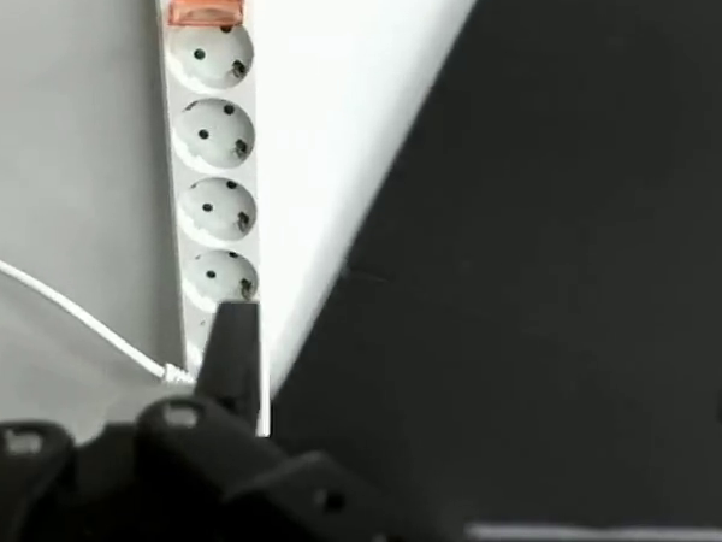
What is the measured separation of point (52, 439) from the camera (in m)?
0.109

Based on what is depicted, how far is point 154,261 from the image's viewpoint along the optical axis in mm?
513

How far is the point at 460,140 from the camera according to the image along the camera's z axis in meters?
0.491

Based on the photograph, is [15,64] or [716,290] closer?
[15,64]

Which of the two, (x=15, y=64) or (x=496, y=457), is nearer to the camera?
(x=15, y=64)

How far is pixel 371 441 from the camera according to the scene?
60.0 cm

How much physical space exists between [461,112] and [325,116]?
7.4 cm

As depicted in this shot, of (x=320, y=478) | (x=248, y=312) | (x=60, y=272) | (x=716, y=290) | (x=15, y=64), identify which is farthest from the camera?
(x=716, y=290)

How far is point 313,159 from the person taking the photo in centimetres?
48.9

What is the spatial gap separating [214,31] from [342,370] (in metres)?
0.238

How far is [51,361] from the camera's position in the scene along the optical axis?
54.3 cm

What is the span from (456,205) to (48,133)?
0.756ft

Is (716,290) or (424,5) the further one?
(716,290)

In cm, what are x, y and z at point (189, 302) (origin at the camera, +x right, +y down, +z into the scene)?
(-9.6, 1.8, 49.0)

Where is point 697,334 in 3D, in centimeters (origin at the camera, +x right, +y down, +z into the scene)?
(21.7, 4.1, 58.1)

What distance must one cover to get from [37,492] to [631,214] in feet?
1.552

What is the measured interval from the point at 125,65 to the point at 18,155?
0.263 feet

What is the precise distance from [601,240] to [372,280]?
13.9cm

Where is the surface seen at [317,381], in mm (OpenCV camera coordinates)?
(-29, 71, 570)

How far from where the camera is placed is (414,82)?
472 mm

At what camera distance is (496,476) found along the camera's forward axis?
2.063 ft

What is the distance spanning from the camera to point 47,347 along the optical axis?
53.7 centimetres

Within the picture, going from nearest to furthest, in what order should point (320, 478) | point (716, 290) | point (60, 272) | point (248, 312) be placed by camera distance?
point (320, 478) → point (248, 312) → point (60, 272) → point (716, 290)
